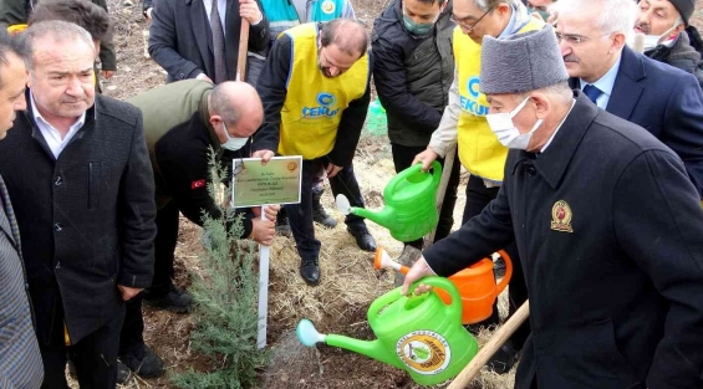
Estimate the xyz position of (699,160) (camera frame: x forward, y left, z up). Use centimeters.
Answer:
(231, -133, 13)

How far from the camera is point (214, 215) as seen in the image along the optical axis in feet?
9.58

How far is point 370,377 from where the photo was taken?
3218mm

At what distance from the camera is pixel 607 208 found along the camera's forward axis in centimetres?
169

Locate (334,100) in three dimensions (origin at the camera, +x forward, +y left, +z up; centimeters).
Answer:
(356, 10, 56)

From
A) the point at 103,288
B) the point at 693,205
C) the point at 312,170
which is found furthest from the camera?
the point at 312,170

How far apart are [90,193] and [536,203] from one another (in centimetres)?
158

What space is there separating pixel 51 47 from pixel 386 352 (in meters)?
1.72

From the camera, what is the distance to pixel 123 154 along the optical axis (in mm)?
2260

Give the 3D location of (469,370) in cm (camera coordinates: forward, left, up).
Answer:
(234, -46, -69)

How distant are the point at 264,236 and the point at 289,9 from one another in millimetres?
1903

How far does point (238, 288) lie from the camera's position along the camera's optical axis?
3227 mm

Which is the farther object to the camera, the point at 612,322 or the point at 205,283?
the point at 205,283

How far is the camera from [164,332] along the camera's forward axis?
3.47m

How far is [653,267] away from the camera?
1.62 meters

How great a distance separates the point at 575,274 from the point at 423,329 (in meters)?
0.74

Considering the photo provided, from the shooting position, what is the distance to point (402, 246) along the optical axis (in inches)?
184

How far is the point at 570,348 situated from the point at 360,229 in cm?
274

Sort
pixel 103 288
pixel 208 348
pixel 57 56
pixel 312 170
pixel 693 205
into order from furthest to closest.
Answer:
pixel 312 170 → pixel 208 348 → pixel 103 288 → pixel 57 56 → pixel 693 205

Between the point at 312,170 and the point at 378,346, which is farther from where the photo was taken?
the point at 312,170

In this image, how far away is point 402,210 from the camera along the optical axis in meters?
3.26

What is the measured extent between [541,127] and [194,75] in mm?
2645
